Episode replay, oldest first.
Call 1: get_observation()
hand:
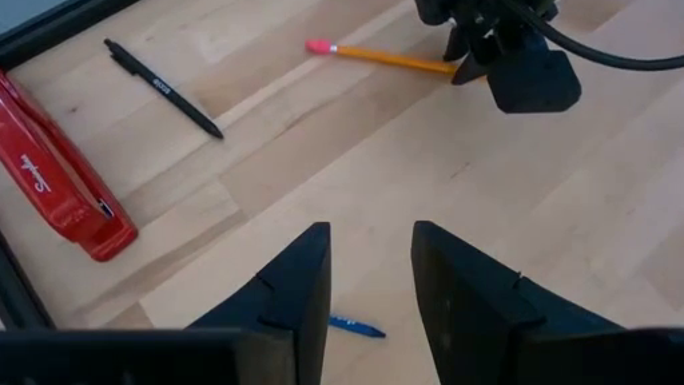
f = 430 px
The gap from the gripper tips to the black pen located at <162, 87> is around 0.34m.
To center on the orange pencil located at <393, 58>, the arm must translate right.
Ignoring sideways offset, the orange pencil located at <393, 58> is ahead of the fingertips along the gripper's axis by 0.33m.
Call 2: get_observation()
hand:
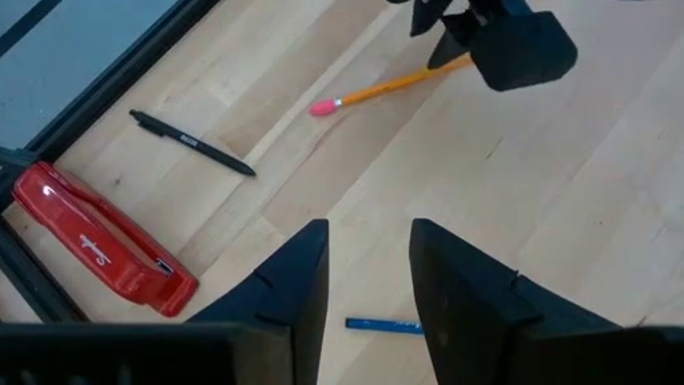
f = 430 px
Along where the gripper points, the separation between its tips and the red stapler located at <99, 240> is 0.20m.
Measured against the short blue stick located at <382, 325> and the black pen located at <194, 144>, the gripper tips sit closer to the short blue stick.
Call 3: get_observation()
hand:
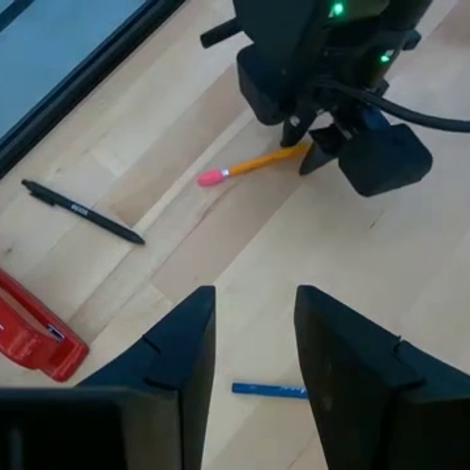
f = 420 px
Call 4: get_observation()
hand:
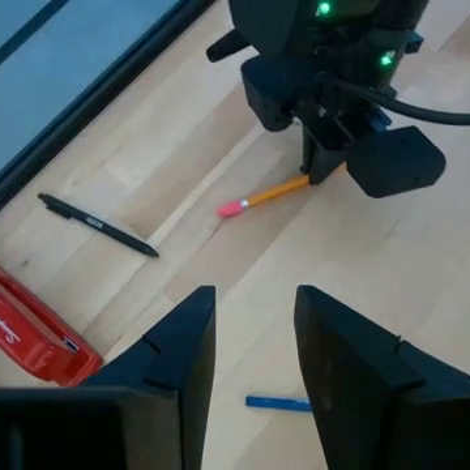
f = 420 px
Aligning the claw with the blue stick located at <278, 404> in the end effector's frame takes 0.04m right and 0.19m down.
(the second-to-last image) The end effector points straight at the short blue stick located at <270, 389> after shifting 0.03m right and 0.18m down.
